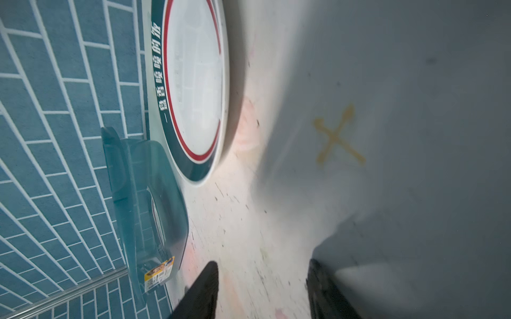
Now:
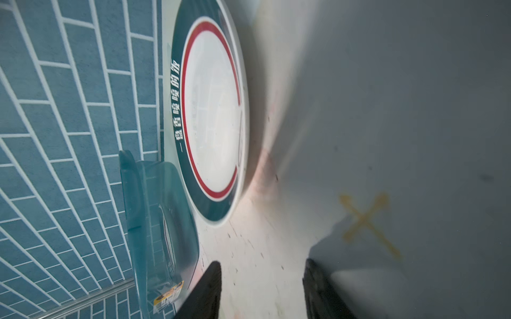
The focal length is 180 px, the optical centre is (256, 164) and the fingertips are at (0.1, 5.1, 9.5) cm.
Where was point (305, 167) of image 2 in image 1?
[283, 103]
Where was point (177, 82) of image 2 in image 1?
[158, 47]
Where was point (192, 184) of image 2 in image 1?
[177, 151]
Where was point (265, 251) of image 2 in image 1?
[250, 201]
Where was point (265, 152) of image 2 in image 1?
[247, 100]
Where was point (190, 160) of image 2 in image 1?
[175, 130]
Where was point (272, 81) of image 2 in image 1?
[250, 24]
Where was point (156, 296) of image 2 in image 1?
[146, 272]
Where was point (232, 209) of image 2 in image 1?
[215, 164]
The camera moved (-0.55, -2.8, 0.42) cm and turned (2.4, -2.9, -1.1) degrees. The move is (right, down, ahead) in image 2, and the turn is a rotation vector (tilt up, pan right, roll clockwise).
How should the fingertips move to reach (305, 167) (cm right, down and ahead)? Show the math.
Match in image 1: (283, 103)
Lens distortion: small
With the camera's turn undone = (283, 103) rotated by (-2.4, 2.9, 1.1) degrees = (293, 111)
Disparity in y = 111 - 167 = -56 px
Pixels from centre = 111 - 164 = -53 px
Depth = (focal length * move down - pixels from centre * move ahead) / disparity = (180 * (-2.8) - (-53) * 0.42) / (-56) = (-504 - (-22.26)) / (-56) = -481.74 / (-56) = 8.6 cm
Right of the camera = (x - centre x) * depth / focal length = (305 - 256) * 8.6 / 180 = 2.3 cm
Down from the camera = (y - centre y) * depth / focal length = (167 - 164) * 8.6 / 180 = 0.1 cm
From the fingertips = (right, down, depth) - fingertips = (2.3, 0.1, 8.6) - (0.1, 5.1, 9.5) = (2.2, -5.0, -0.9) cm
Between the fingers? no
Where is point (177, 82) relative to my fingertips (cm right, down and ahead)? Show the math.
Match in image 1: (158, 47)
Lens distortion: small, but non-square pixels can throw off triangulation
Depth ~ 21.5 cm
Right of the camera ~ -9.5 cm
Down from the camera ~ -9.2 cm
From the fingertips = (right, down, depth) - fingertips = (-9.5, -9.2, 21.5) - (0.1, 5.1, 9.5) = (-9.6, -14.3, 12.0) cm
Between the fingers? no
